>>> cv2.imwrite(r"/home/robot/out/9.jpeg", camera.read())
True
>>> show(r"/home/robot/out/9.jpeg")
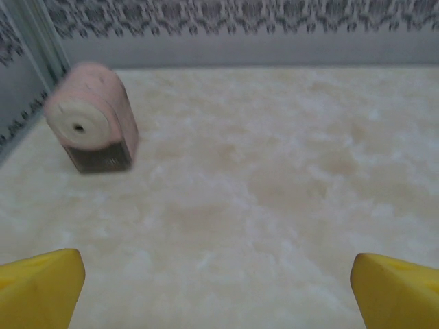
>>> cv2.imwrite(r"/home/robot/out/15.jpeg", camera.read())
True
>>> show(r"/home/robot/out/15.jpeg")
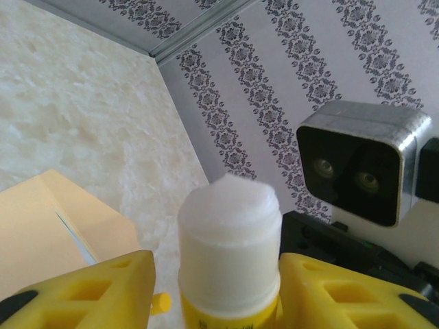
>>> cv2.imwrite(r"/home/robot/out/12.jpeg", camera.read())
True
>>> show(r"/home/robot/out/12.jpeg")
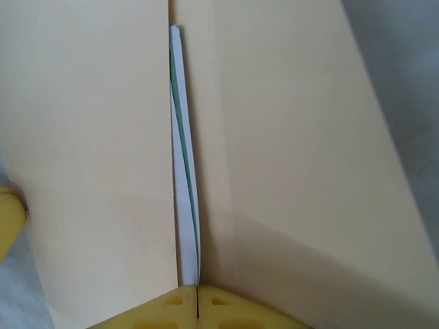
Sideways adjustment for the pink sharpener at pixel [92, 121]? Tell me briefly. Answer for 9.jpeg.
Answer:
10.2cm left, roughly.
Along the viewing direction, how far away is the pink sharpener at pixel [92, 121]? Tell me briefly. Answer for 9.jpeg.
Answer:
Roughly 21.8cm from the viewpoint.
